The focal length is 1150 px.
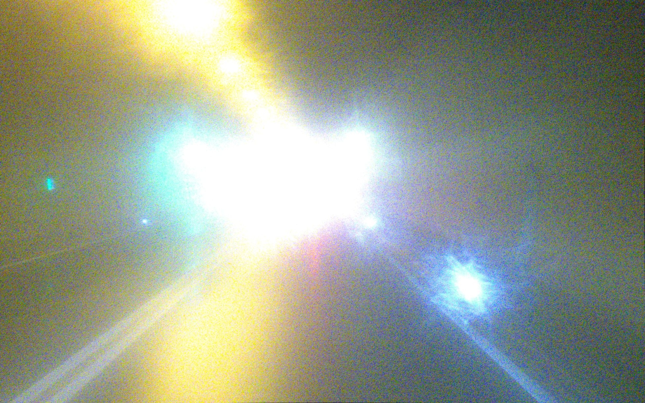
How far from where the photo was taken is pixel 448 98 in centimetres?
2829

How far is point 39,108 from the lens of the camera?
93.7ft

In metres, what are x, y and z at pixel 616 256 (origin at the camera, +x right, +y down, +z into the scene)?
(3.17, 0.63, 12.34)

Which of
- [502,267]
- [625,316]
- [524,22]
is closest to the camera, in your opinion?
[625,316]

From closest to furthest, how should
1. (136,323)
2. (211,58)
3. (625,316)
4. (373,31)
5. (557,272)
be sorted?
1. (625,316)
2. (136,323)
3. (557,272)
4. (373,31)
5. (211,58)

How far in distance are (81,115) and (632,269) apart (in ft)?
78.1

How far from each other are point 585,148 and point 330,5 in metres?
8.93

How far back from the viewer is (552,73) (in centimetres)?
1620

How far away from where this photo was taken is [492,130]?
22262 mm

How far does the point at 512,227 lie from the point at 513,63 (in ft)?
9.81

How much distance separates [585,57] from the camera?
1401 centimetres

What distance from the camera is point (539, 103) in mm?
17608

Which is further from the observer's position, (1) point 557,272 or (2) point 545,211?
(2) point 545,211

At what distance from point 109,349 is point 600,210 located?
612cm

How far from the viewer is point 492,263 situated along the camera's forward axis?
829 inches

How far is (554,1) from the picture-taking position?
14.8 m

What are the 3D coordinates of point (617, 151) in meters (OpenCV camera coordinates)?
(3.38, -0.51, 13.12)

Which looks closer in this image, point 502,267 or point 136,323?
point 136,323

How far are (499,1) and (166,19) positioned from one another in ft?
27.8

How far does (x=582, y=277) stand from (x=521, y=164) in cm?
517

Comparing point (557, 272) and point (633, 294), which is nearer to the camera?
point (633, 294)

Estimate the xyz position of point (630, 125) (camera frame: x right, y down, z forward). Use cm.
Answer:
(334, -77, 1241)

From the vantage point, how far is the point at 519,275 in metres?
18.3
